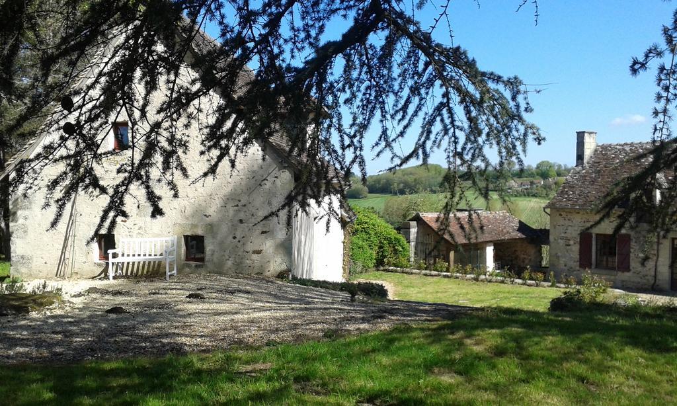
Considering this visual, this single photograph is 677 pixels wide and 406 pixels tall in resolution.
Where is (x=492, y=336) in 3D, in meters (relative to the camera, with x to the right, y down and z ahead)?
(1.69, 1.46, 5.76)

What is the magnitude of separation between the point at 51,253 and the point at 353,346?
9842 mm

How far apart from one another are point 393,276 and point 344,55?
1656cm

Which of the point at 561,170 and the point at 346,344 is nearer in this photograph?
the point at 346,344

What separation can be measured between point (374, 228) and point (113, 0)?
1869 cm

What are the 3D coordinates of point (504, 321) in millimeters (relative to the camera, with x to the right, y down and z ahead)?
(2103, 1507, 6684)

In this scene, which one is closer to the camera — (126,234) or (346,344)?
(346,344)

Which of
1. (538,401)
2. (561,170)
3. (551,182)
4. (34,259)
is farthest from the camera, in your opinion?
(561,170)

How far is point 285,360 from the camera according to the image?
5.10 meters

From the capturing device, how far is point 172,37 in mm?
4426

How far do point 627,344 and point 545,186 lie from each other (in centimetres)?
1358

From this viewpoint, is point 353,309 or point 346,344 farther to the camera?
point 353,309

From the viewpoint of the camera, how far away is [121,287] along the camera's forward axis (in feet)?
33.5

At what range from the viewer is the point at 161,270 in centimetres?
1241

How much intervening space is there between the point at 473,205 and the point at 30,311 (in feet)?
21.5

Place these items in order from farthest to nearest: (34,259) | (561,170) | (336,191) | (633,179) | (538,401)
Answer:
(561,170), (34,259), (633,179), (336,191), (538,401)

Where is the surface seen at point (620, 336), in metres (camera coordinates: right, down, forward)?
(3.22, 1.52, 6.01)

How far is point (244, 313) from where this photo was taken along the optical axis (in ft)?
25.2

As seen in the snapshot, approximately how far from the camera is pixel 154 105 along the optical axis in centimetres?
1206

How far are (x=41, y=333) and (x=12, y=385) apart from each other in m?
2.17

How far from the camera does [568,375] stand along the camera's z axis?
15.5ft

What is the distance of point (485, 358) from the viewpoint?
5.12 m

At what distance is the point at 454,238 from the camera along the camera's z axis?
15.0 feet
